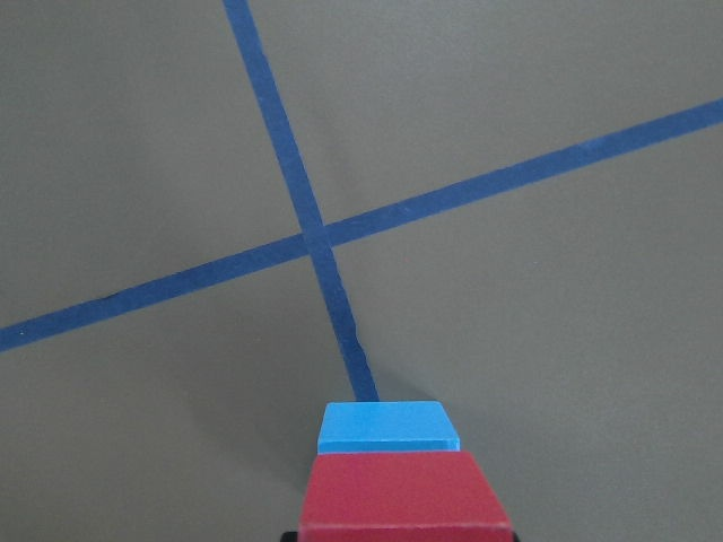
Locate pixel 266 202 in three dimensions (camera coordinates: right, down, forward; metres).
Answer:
(-0.042, -0.031, 0.228)

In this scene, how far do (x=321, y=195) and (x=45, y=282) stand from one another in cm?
12.7

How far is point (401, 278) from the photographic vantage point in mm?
229

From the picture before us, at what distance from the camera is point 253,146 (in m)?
0.23

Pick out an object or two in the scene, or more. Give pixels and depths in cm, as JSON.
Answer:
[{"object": "blue block", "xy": [390, 427], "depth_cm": 19.3}, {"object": "red block", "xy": [401, 497], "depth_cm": 13.3}]

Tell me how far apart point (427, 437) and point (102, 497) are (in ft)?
0.50

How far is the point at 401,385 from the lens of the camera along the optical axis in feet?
0.76

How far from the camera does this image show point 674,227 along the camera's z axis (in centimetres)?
22.8

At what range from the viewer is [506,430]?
231 mm

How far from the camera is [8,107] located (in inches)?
8.95

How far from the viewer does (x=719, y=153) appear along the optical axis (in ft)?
0.74

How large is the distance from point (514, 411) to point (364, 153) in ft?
0.43

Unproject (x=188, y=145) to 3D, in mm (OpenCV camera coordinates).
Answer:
(-75, -56, 228)

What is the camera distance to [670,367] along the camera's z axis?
0.23 meters

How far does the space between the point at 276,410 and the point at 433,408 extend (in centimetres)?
6.9
